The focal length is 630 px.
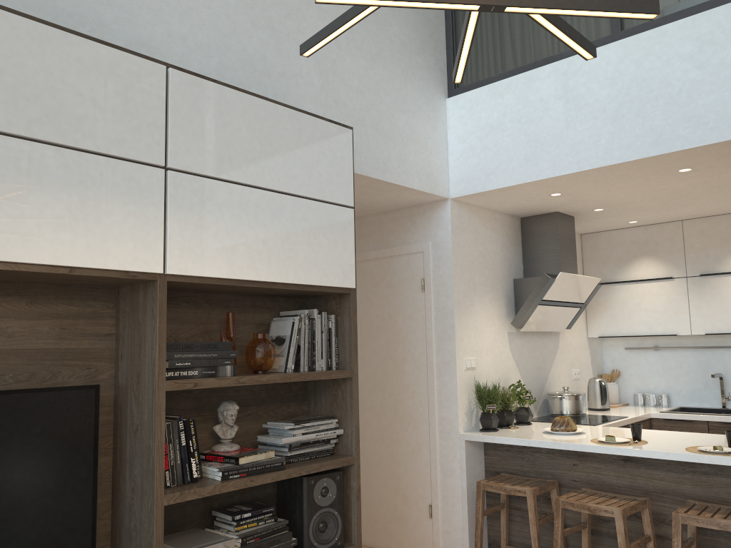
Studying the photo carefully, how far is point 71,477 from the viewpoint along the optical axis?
7.06ft

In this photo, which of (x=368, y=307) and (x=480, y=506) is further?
(x=368, y=307)

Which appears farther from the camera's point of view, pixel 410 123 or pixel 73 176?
pixel 410 123

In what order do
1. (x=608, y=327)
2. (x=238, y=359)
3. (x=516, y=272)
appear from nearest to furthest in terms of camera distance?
(x=238, y=359) < (x=516, y=272) < (x=608, y=327)

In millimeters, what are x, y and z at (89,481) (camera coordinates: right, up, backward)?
(-956, -721, -2193)

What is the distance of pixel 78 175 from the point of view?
6.78 feet

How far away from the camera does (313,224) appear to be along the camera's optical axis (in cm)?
283

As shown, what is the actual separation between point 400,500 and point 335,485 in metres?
1.70

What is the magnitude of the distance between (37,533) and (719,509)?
9.95 ft

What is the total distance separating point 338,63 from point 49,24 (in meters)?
1.79

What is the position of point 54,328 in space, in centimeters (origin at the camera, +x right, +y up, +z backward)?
(-112, -20, -228)

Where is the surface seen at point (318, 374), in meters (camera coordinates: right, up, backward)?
(-0.21, -0.44, -2.79)

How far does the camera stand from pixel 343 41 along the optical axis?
3.62 meters

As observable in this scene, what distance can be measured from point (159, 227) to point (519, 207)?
119 inches

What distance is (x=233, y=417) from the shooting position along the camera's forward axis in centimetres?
265

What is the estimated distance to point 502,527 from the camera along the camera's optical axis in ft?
13.1

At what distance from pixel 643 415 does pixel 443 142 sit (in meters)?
2.63

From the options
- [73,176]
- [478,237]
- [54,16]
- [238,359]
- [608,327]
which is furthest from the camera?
[608,327]

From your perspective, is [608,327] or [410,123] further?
[608,327]

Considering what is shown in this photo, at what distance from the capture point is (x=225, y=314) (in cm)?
283

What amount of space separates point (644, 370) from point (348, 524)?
3.76 metres

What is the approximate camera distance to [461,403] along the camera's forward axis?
414 centimetres

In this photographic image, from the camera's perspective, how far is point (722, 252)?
5.00m
